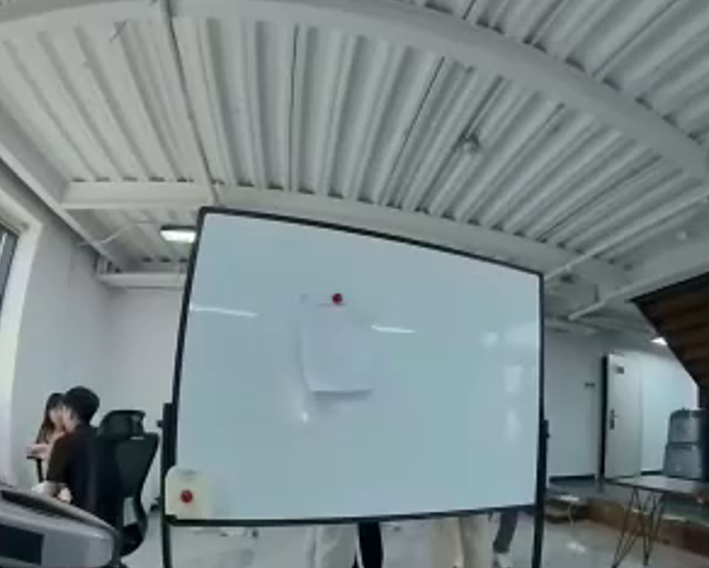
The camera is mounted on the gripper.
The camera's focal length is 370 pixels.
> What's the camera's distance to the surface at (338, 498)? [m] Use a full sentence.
The distance between the lens and the surface at (338, 498) is 0.92 m.
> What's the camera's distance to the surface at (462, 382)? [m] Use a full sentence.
The distance between the lens and the surface at (462, 382) is 1.13 m.
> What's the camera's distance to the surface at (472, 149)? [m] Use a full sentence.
The distance between the lens and the surface at (472, 149) is 2.40 m.
